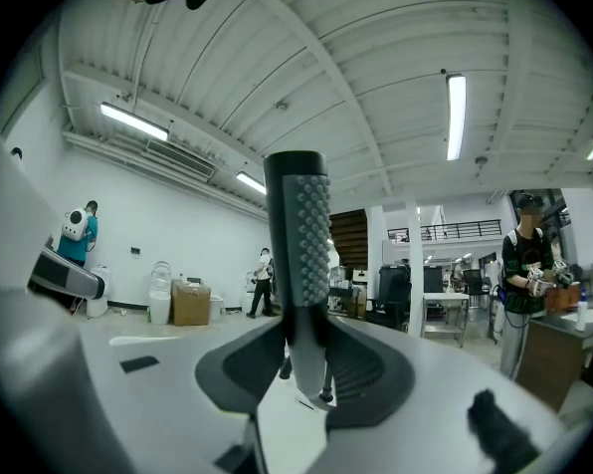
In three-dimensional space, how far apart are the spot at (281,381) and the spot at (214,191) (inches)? 138.6 inches
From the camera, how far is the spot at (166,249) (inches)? 102.1 inches
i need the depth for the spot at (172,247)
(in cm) 268.5 centimeters
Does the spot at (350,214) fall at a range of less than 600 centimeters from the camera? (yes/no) yes
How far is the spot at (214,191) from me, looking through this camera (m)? 3.084 meters
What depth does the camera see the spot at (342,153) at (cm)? 226.0 centimeters
